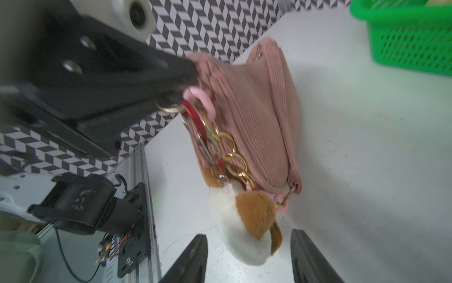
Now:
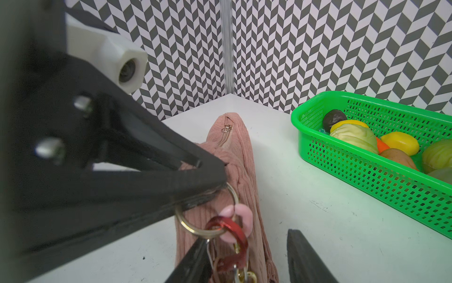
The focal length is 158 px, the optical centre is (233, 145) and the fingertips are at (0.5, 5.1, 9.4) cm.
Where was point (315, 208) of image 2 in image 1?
[383, 121]
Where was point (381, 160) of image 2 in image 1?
out of view
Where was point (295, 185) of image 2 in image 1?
[358, 99]
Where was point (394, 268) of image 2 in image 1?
out of view
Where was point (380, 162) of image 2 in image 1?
out of view
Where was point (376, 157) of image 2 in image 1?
out of view
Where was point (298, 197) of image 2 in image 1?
[359, 113]
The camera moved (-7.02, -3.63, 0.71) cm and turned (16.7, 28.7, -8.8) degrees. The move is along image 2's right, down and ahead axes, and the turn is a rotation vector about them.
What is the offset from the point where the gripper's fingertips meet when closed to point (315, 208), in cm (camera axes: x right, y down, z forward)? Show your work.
Same point in image 1: (383, 121)
Lens distortion: small
With the camera's turn undone = (383, 121) rotated by (-16.7, -28.7, 8.8) degrees = (274, 181)
Parallax in x = 274 - 315 = -41 px
Pixels from centre = 274 - 233 = 41 px
Depth = (focal length * move right - pixels from centre * move ahead) / parallax = (158 * (-7.02) - 41 * 0.71) / (-41) = (-1109.16 - 29.11) / (-41) = -1138.27 / (-41) = 27.8 cm
Right of the camera: about 14.4 cm
Down from the camera: about 10.2 cm
Offset = (right, down, depth) - fingertips = (14.4, 10.2, 27.8) - (0.5, 5.1, 9.4) = (13.9, 5.1, 18.4) cm
Would the fingertips close on that exact spot? no
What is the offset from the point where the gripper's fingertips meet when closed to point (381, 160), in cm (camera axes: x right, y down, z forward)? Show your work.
Same point in image 1: out of view, so can't triangulate
Estimated depth: about 23.7 cm
Right of the camera: about 22.2 cm
Down from the camera: about 2.0 cm
Offset = (right, down, depth) - fingertips = (22.2, 2.0, 23.7) - (0.5, 5.1, 9.4) = (21.7, -3.1, 14.3) cm
Would the fingertips close on that exact spot? no
